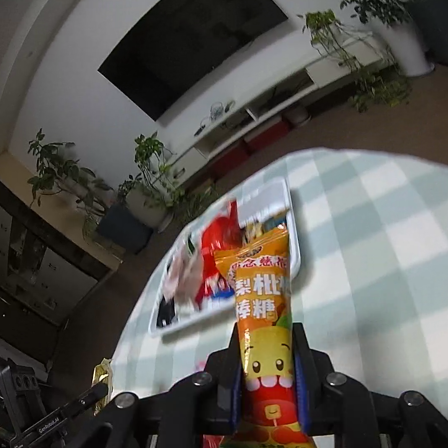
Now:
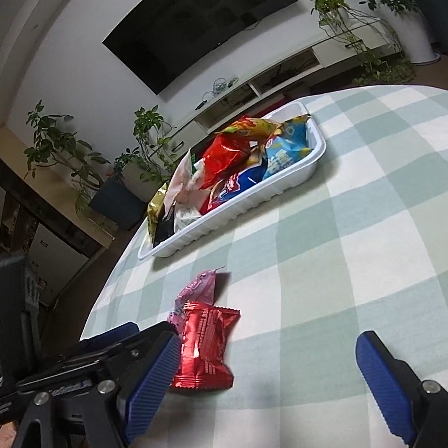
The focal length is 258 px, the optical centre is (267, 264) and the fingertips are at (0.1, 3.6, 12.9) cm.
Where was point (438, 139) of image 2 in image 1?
[407, 249]
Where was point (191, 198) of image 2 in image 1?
[187, 288]
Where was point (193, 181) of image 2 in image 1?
[188, 270]
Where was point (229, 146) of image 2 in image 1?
[219, 244]
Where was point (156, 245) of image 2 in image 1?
[162, 325]
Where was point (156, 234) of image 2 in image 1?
[162, 313]
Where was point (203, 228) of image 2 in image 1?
[200, 320]
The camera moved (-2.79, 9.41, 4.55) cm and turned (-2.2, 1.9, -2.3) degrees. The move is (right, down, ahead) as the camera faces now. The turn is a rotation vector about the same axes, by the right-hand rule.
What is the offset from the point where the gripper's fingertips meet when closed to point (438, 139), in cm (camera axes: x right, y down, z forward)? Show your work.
Match in image 1: (407, 249)
Lens distortion: too large to triangulate
Estimated depth ≈ 16.8 cm
Right of the camera ≈ 15.0 cm
Down from the camera ≈ -11.0 cm
Offset = (right, down, depth) - fingertips = (15.0, -11.0, 16.8) - (0.1, 3.6, 12.9) = (14.9, -14.6, 3.9) cm
Would closing now pinch that exact spot? no
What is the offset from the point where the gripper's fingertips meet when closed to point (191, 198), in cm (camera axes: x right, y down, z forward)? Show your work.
Match in image 1: (187, 288)
Lens distortion: small
Corrected for the turn = (187, 288) rotated by (2.2, -1.9, 2.3) degrees = (177, 275)
Parallax in y = 275 - 198 = 77 px
Pixels from centre = 275 - 264 = 11 px
Depth = (focal length · move down - pixels from centre · move ahead) / parallax = (258 · 9.41 - 11 · 4.55) / 77 = (2427.78 - 50.05) / 77 = 2377.73 / 77 = 30.9 cm
Right of the camera ≈ -9.6 cm
Down from the camera ≈ -8.4 cm
Offset = (right, down, depth) - fingertips = (-9.6, -8.4, 30.9) - (0.1, 3.6, 12.9) = (-9.7, -12.0, 18.0) cm
Would closing now pinch that exact spot? no
